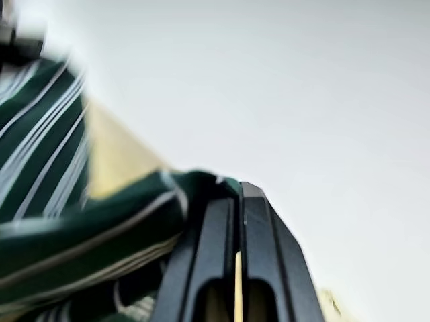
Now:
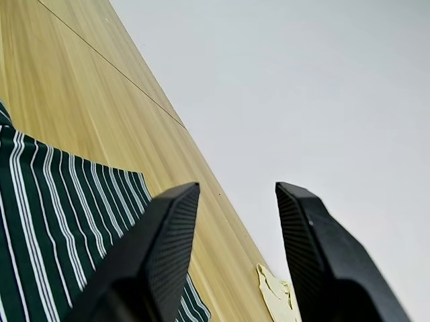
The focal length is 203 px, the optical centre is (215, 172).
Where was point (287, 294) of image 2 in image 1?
[325, 291]
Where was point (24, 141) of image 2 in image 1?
moved
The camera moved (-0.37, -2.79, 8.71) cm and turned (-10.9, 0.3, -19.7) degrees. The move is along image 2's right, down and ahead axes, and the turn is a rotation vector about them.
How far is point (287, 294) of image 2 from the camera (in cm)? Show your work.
Match in image 1: (325, 291)
Lens distortion: small
Without the rotation = (325, 291) rotated by (10.9, -0.3, 19.7) degrees = (277, 270)
Disparity in y = 270 - 294 = -24 px
Pixels from centre = 270 - 172 = 98 px
Depth = (focal length * move down - pixels from centre * move ahead) / disparity = (203 * (-2.79) - 98 * 8.71) / (-24) = (-566.37 - 853.58) / (-24) = -1419.95 / (-24) = 59.2 cm
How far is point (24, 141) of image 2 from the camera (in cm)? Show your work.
Match in image 1: it moved, so can't triangulate
Estimated depth: about 17.4 cm
